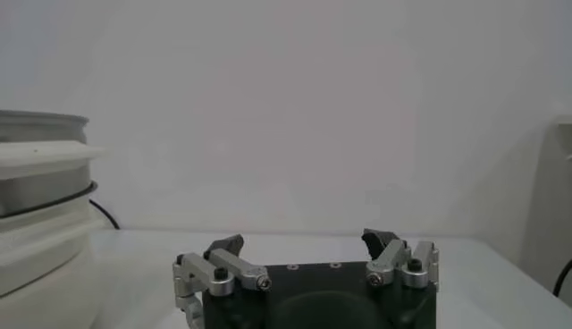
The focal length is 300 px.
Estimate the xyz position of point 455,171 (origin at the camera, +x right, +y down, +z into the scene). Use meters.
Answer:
(0.298, 0.002, 0.522)

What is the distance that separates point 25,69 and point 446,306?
0.844 m

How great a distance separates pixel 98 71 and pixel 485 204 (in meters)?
0.775

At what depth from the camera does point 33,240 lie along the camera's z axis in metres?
0.212

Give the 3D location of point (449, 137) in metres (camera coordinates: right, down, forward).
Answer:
(0.281, -0.057, 0.512)

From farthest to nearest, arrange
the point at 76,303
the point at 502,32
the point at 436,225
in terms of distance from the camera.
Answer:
the point at 436,225, the point at 502,32, the point at 76,303

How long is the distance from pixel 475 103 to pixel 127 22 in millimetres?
644

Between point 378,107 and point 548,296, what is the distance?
0.347m

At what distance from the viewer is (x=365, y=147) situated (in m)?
0.536

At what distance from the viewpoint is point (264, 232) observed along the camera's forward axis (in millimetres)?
599

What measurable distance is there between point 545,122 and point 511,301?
32.0 centimetres

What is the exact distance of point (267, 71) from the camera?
0.532m

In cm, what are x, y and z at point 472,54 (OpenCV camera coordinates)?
(30.3, -18.9, 48.0)

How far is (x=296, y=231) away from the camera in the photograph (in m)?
0.589

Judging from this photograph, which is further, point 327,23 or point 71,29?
point 71,29

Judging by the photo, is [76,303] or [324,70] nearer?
[76,303]

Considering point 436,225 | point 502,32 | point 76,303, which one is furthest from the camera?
point 436,225

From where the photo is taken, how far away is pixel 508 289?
1.226ft

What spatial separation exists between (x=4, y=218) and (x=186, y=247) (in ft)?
1.099

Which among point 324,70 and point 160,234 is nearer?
point 324,70

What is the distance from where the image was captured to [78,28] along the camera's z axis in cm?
56.4

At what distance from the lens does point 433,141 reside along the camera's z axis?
517mm

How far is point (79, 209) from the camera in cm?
26.6
